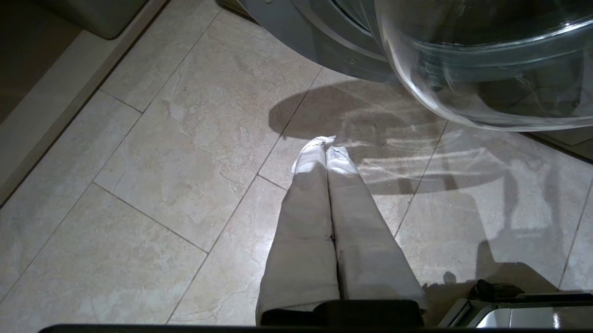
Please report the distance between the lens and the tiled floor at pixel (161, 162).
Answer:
It's roughly 72.4 cm from the lens.
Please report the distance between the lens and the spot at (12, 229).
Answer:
It's roughly 70.2 cm from the lens.
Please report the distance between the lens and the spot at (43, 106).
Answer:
It's roughly 73.5 cm from the lens.
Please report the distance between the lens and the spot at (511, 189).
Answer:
It's roughly 67.8 cm from the lens.
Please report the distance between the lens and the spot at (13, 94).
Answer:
It's roughly 74.9 cm from the lens.
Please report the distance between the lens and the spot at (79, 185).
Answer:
It's roughly 71.9 cm from the lens.
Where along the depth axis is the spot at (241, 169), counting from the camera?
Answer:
Close to 71.0 cm.
